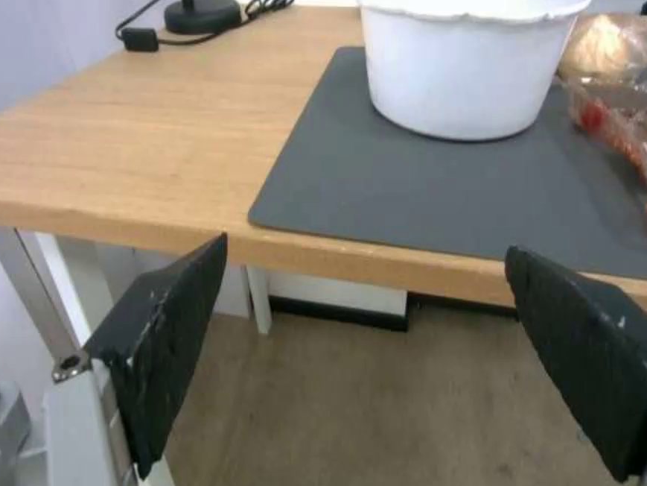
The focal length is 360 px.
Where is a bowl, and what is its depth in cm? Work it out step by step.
Pixel: (468, 62)
Opposite edges: (365, 64), (558, 64)
Span in the image = 558 − 365 = 193 px
Real span ≈ 18.1 cm
Depth = focal length × real span ÷ span in the image = 360 × 18.1 ÷ 193 = 33.8 cm
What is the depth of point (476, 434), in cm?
100.2
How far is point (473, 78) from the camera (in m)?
0.32
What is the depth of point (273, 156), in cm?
34.8
